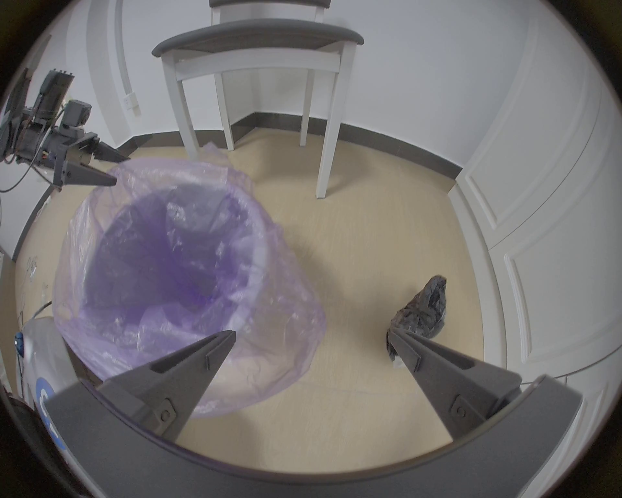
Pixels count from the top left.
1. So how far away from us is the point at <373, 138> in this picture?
The photo places the point at <373, 138> at a depth of 73cm.
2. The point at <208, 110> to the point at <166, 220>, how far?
The 3D distance between the point at <208, 110> and the point at <166, 220> comes to 68cm.
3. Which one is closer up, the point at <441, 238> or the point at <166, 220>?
Comparing the point at <441, 238> with the point at <166, 220>, the nearer to the camera is the point at <166, 220>.
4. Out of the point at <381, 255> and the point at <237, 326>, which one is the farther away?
As for the point at <381, 255> and the point at <237, 326>, the farther away is the point at <381, 255>.
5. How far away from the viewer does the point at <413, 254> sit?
From the lens, the point at <413, 254> is about 45cm away.
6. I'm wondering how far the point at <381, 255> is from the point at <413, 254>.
The Euclidean distance from the point at <413, 254> to the point at <381, 255> measures 11cm.
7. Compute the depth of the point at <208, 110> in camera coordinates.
The range from the camera to the point at <208, 110> is 51cm.
